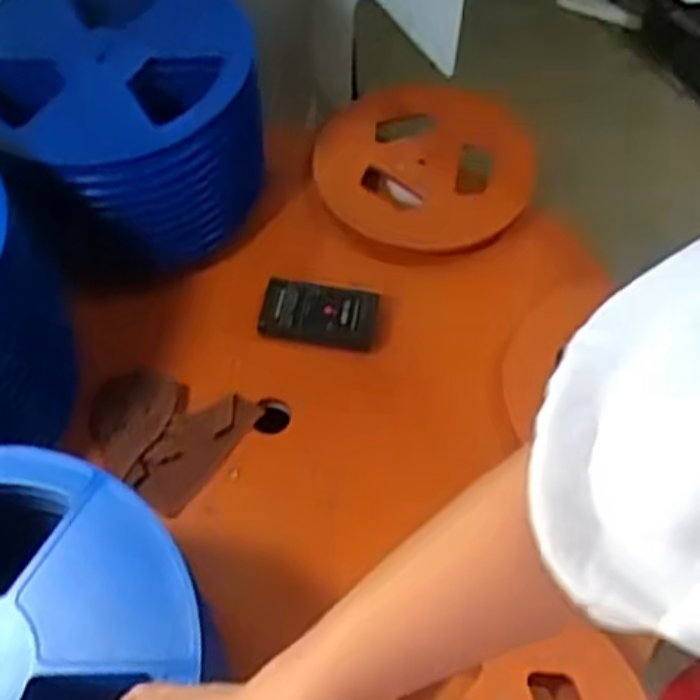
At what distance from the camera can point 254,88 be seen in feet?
3.08

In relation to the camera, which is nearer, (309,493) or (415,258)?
(309,493)

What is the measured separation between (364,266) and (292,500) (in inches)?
11.41

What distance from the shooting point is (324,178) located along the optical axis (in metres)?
1.03

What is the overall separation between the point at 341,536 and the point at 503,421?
20.5 cm

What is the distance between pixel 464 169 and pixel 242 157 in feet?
0.84

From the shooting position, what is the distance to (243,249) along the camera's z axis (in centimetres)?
100.3

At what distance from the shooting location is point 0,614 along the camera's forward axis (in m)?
0.62

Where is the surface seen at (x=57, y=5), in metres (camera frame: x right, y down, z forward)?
(-0.300, -0.353, 0.902)

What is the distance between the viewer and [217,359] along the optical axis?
3.179 feet

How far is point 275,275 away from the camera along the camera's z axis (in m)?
1.01

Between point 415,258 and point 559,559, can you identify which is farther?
point 415,258

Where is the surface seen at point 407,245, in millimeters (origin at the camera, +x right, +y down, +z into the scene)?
(65, -119, 1029)

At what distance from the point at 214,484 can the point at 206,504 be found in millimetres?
22

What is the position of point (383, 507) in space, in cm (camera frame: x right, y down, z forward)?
(3.3, 15.6, 90.6)

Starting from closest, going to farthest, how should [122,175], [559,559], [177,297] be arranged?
1. [559,559]
2. [122,175]
3. [177,297]

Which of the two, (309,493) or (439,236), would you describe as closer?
(309,493)

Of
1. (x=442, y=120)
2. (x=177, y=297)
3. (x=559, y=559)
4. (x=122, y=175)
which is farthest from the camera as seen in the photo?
(x=442, y=120)

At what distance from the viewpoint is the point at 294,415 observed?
3.143 ft

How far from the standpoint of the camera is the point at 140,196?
2.948 ft

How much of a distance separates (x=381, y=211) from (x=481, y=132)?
163 mm

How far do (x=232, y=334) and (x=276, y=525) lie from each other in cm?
21.9

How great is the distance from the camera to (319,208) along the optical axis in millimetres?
1028
